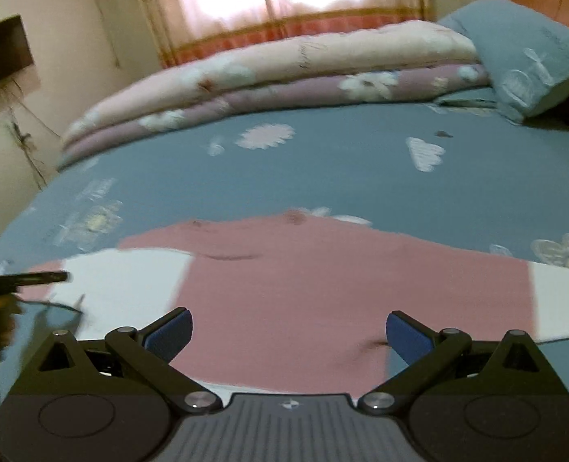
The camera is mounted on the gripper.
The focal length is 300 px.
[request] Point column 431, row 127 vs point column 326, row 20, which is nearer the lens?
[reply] point column 431, row 127
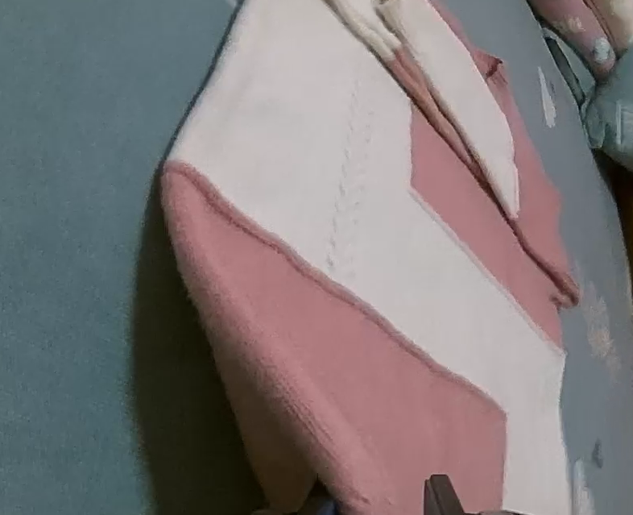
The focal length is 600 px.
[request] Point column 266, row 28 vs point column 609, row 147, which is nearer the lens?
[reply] point column 266, row 28
